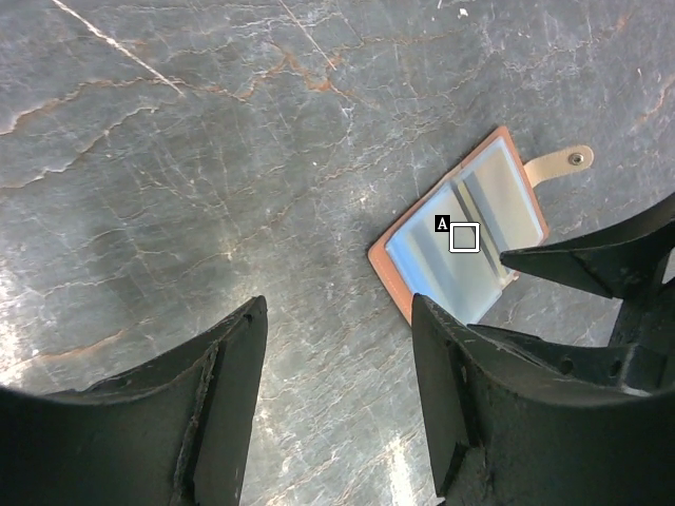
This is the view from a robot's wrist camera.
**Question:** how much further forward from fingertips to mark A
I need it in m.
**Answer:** about 0.114 m

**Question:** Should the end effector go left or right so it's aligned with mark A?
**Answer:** right

